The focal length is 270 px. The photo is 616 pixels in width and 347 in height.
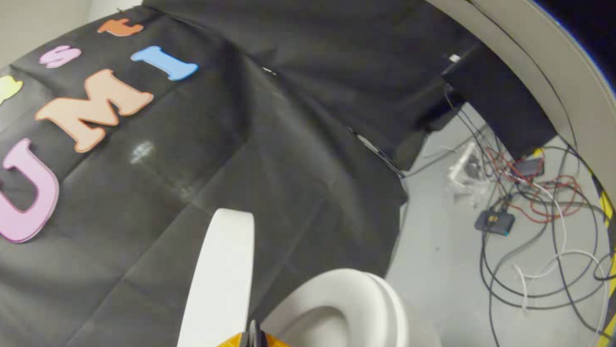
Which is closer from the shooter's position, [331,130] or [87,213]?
[87,213]

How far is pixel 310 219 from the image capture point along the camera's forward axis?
893 mm

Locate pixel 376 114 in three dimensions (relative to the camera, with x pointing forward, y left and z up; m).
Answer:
(1.174, -0.308, 0.305)

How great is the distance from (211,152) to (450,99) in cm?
100.4

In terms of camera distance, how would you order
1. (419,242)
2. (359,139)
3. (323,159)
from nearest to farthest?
(419,242) < (323,159) < (359,139)

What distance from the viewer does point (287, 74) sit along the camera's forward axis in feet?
3.85

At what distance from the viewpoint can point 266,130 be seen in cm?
100.2

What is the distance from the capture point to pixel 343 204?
98.6 centimetres

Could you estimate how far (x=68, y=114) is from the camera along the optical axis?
0.65 meters

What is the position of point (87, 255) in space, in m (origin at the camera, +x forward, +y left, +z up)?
(0.525, 0.585, -0.224)

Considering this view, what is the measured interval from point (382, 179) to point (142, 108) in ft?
3.23

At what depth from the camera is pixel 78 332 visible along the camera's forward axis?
395 millimetres

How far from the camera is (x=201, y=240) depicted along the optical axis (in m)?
0.70

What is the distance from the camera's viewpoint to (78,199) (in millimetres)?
579

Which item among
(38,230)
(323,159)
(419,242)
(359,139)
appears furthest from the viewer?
(359,139)

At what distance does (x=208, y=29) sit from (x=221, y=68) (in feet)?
1.15

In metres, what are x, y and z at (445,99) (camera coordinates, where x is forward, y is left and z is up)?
(1.061, -0.614, 0.402)

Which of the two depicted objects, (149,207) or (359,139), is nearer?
(149,207)

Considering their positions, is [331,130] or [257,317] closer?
[257,317]

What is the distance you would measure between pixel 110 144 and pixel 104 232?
326 mm

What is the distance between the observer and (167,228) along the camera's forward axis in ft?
2.20

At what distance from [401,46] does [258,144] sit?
766 millimetres

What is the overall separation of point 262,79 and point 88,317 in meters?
1.19
